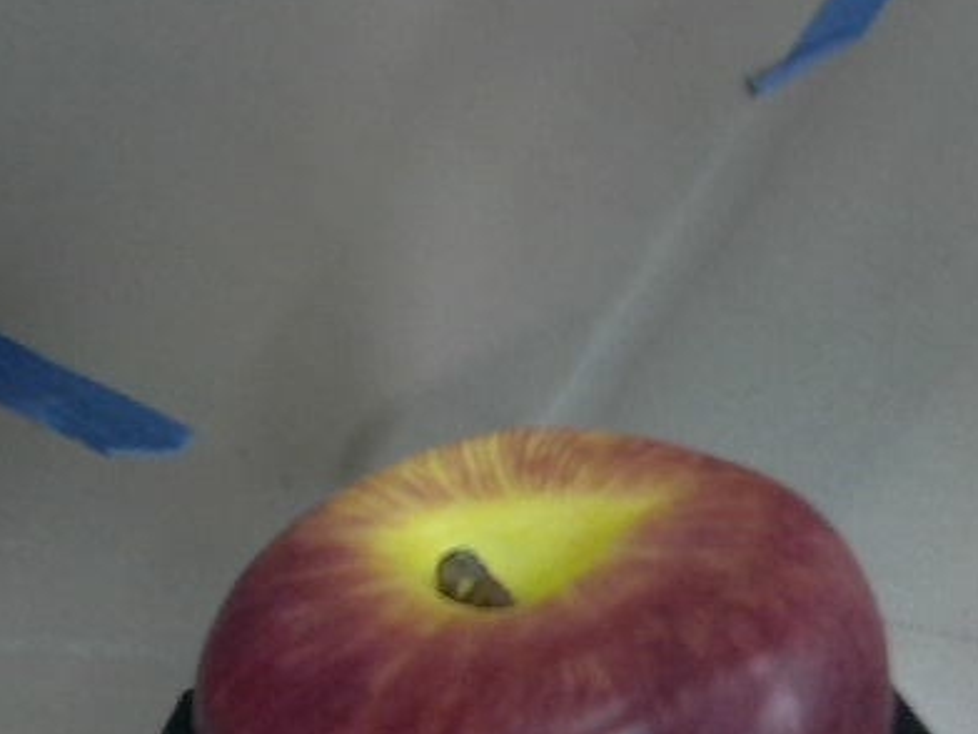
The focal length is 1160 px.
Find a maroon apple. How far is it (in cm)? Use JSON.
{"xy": [552, 665], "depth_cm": 11.9}
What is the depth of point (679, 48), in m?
0.19
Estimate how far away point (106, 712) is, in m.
0.19
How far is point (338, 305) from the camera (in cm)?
18.5
